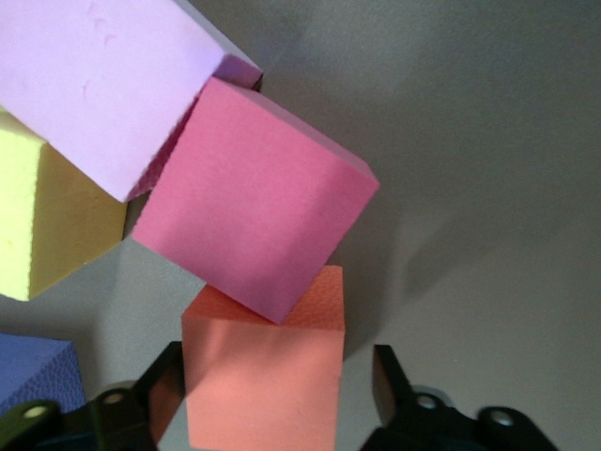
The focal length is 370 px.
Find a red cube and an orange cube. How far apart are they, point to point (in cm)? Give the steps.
Red cube: at (254, 225), depth ~ 11.7 cm
Orange cube: at (265, 377), depth ~ 13.5 cm
Offset across the image ~ 5.6 cm
Depth offset = 13.5 - 11.7 = 1.8 cm
Total distance = sqrt(offset across the image**2 + depth offset**2) = sqrt(5.6**2 + 1.8**2) = 5.9 cm
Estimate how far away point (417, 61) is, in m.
0.152
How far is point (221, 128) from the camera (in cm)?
10.9
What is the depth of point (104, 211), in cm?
16.3
